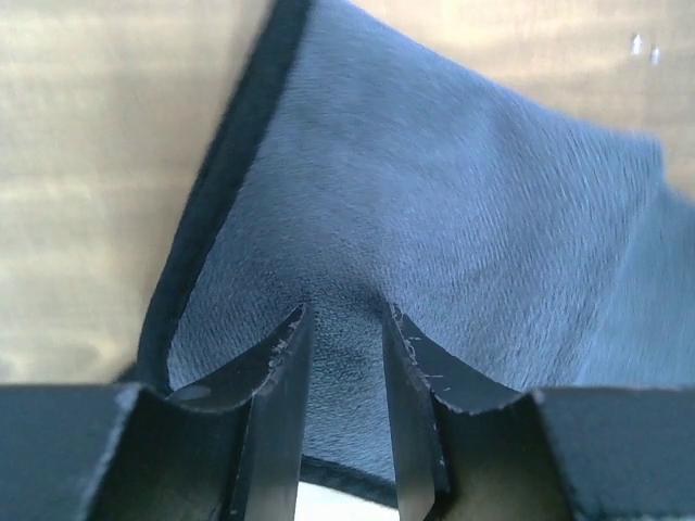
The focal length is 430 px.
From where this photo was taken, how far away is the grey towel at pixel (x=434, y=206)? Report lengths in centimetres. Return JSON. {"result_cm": 15.4}
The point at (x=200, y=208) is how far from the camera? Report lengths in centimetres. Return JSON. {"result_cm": 14.2}
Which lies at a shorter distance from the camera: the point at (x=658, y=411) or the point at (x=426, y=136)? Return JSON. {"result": "point at (x=658, y=411)"}
